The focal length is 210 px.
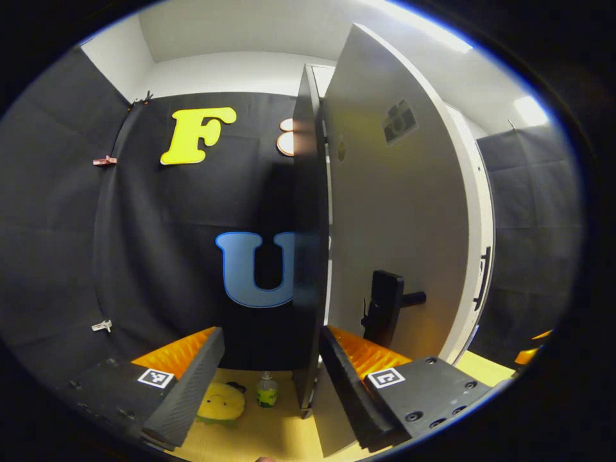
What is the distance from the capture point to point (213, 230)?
0.62 meters

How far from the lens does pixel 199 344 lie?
0.10 m

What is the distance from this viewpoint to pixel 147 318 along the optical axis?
0.50 m

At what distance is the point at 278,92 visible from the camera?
0.75 meters

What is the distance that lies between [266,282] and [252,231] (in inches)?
7.96

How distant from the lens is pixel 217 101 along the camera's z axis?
2.124ft

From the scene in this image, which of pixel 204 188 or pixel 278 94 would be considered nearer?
pixel 204 188

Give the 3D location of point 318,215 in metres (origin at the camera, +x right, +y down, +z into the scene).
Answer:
(0.018, -0.029, 0.348)

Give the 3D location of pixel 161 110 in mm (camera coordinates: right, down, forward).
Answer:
(-588, -604, 556)

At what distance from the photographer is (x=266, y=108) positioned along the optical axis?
72.1 centimetres

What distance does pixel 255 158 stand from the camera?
68.7 cm

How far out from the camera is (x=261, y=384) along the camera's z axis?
0.41 m

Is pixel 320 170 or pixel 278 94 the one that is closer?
pixel 320 170

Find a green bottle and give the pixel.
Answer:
[265,391]

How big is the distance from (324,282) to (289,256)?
1.194 ft

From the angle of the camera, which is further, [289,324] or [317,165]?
[289,324]

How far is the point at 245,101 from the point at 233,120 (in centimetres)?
14.2

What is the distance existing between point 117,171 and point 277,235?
688 millimetres

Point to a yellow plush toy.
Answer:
(222,402)
